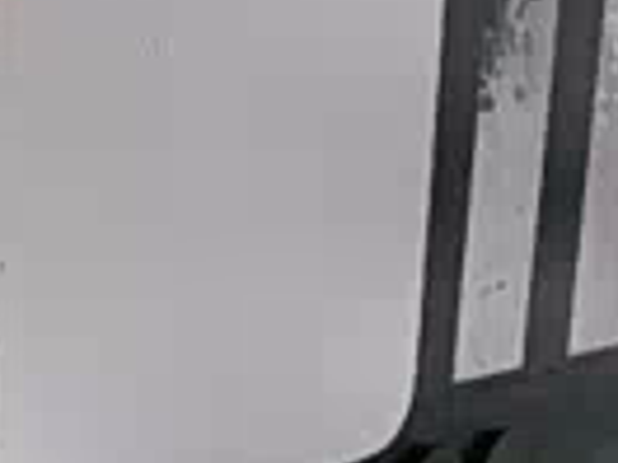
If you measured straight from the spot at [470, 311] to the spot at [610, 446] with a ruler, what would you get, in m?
About 1.273m, straight-line.

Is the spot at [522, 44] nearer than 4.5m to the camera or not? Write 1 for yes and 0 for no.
1

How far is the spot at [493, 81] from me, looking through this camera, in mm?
The spot at [493, 81] sits about 2456mm away.

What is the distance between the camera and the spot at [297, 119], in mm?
Its depth is about 435mm.

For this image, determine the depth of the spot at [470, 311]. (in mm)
About 2458mm.

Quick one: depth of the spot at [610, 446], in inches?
136.1in from the camera.

